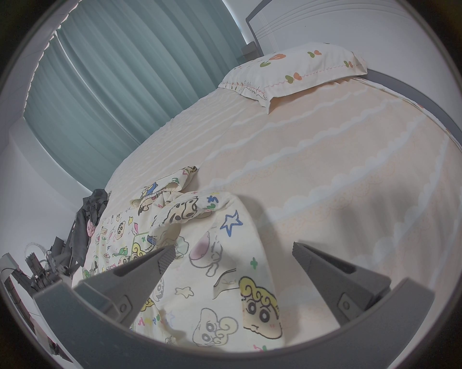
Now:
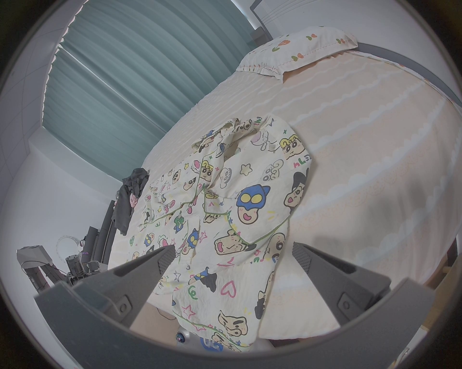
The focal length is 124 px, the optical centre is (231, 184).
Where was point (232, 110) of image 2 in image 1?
[197, 144]
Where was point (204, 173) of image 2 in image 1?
hidden
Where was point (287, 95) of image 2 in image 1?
[273, 140]
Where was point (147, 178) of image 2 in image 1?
[105, 204]
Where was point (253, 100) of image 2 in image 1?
[224, 134]
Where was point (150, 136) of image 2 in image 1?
[123, 147]
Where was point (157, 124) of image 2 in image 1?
[131, 134]
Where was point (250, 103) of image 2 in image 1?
[218, 139]
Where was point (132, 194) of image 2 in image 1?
[89, 220]
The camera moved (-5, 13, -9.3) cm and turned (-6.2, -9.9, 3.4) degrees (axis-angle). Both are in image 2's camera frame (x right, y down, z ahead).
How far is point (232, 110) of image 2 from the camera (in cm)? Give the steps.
Match in image 1: (197, 144)
Lens distortion: too large to triangulate
Depth by eye: about 40.9 cm
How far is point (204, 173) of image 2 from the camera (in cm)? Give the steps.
Match in image 1: hidden, so can't triangulate
Depth by eye: about 26.3 cm
